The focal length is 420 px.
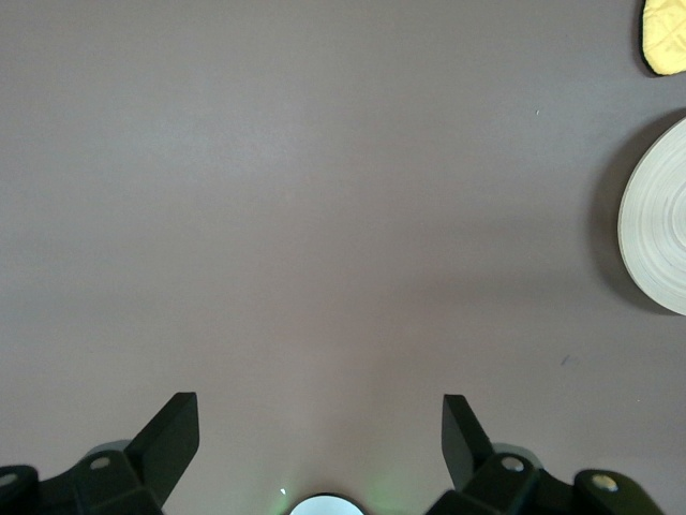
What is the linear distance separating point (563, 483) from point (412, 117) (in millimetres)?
543

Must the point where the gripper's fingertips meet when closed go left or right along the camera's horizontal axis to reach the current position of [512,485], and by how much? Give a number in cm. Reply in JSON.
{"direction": "right", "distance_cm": 4.9}

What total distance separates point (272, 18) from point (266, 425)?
2.031 feet

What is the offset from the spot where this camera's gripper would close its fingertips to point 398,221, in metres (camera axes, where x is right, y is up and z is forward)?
(0.086, 0.122, 0.448)

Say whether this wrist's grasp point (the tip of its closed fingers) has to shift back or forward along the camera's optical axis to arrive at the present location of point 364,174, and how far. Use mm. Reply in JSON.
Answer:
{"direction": "forward", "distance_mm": 436}

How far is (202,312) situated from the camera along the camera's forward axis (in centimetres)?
65.5

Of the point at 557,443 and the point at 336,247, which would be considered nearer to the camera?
the point at 336,247

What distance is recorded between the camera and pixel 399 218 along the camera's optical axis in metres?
0.611

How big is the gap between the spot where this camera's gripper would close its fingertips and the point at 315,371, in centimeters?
51.7

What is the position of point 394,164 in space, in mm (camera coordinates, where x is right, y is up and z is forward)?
(70, 139, 595)

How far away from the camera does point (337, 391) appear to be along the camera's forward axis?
2.207ft

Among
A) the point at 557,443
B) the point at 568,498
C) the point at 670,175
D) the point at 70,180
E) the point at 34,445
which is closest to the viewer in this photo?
the point at 568,498

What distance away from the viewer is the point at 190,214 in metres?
0.624

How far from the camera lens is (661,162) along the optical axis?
0.549 metres

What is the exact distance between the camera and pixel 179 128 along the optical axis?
1.965 feet

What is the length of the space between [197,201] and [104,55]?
23.8cm

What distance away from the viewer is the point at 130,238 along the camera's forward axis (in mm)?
636

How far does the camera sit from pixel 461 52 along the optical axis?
562 mm

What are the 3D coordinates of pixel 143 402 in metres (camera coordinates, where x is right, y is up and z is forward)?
(-0.342, -0.236, 0.693)

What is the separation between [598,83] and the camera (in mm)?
563

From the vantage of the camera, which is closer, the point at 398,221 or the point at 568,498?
the point at 568,498

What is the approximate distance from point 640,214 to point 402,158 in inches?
13.27

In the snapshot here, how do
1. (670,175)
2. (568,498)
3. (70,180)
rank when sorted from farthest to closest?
(70,180), (670,175), (568,498)

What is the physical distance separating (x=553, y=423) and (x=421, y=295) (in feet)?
1.006

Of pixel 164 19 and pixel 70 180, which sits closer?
pixel 164 19

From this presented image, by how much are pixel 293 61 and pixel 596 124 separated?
43.1cm

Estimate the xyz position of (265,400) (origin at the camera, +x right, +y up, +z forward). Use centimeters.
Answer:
(-13.3, -22.8, 68.2)
